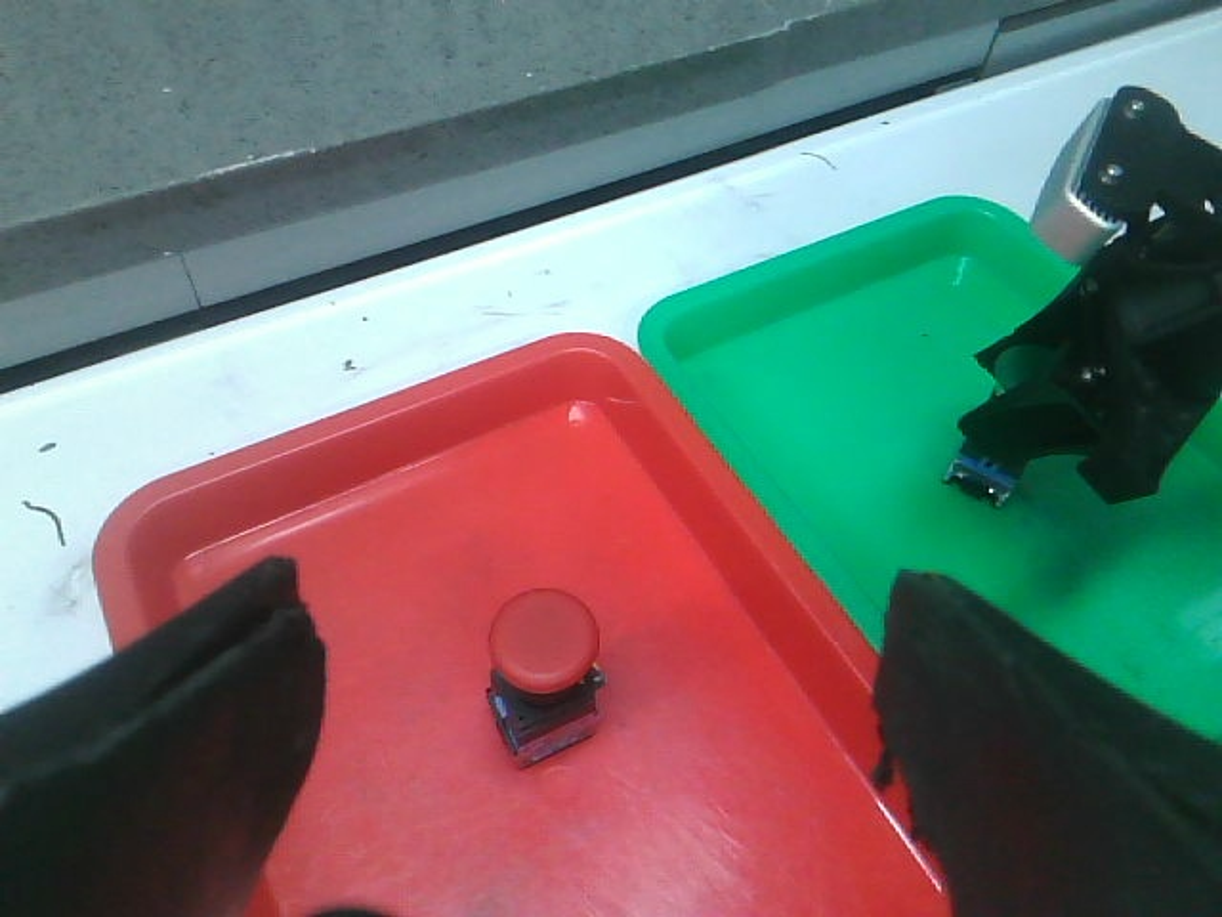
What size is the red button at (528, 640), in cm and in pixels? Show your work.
Real size ≈ 3.7 cm
Edges: (489, 640), (598, 640)
Size in pixels = 598 - 489 = 109 px
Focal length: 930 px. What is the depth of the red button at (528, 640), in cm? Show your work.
Distance from the camera = focal length · real size / size in pixels = 930 · 3.7 / 109 = 31.6 cm
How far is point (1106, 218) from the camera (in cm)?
30.8
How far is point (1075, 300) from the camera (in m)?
0.356
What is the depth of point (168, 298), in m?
0.495
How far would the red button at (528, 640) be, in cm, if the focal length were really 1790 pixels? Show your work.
Distance from the camera = focal length · real size / size in pixels = 1790 · 3.7 / 109 = 60.8 cm
